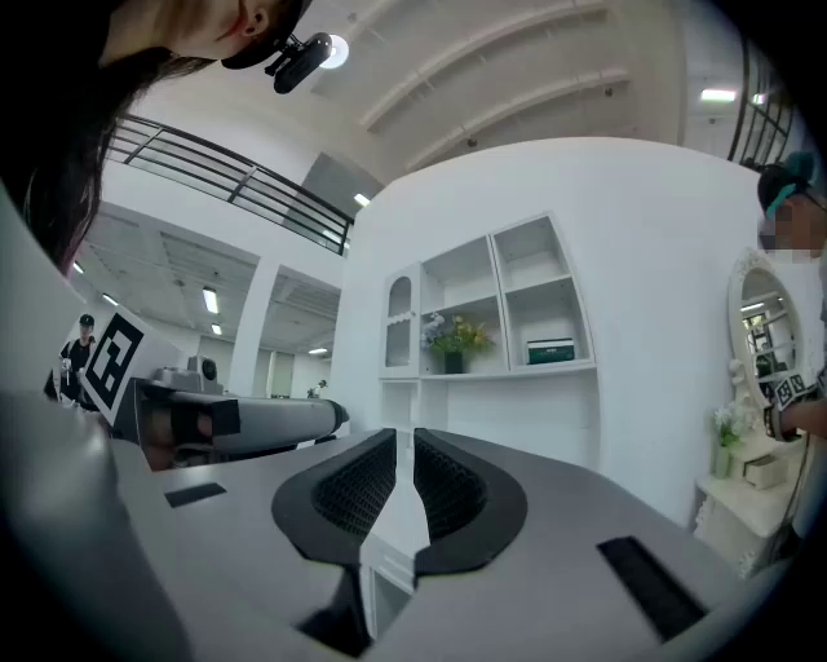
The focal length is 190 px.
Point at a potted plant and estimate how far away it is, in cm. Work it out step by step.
Position in the image: (458, 339)
Edges: (432, 314), (468, 353)
Apparent size = √((468 − 432)² + (353 − 314)²) = 53 px
Real size ≈ 26.6 cm
Distance from the camera = focal length × real size ÷ apparent size = 190 × 26.6 ÷ 53 = 95.4 cm
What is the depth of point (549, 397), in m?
0.725
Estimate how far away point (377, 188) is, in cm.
351.8
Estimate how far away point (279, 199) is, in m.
2.099
